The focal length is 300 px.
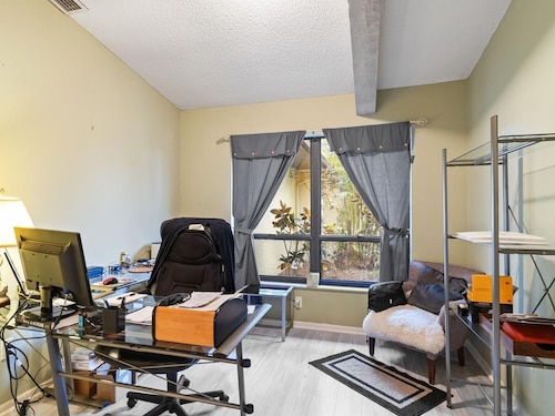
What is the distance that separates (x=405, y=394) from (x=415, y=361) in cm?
55

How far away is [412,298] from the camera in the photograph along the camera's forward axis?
9.39ft

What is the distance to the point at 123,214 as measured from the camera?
2.90 metres

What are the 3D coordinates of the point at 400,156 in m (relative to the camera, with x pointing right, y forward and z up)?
(1.27, 3.23, 0.53)

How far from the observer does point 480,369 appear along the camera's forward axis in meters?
2.51

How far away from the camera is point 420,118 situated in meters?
3.21

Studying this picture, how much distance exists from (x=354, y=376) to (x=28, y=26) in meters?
3.47

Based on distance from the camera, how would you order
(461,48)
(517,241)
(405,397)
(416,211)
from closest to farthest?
(517,241) → (405,397) → (461,48) → (416,211)

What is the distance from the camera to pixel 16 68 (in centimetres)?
196

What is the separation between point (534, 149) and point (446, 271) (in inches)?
33.8

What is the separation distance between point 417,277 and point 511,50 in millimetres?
1908

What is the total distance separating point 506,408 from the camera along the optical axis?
1.96 metres

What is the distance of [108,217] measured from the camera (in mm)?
2701

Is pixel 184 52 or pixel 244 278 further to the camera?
pixel 244 278

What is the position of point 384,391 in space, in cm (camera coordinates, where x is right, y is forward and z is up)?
(77, 218, -132)

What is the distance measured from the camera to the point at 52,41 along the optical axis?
2209 millimetres

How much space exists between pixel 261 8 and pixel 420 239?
8.40 feet

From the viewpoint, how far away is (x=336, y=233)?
11.7 ft

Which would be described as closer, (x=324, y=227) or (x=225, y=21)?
(x=225, y=21)

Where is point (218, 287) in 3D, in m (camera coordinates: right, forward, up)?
(-0.40, 2.00, -0.54)

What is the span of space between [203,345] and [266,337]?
206 cm

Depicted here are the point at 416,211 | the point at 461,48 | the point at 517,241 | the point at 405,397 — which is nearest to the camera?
the point at 517,241
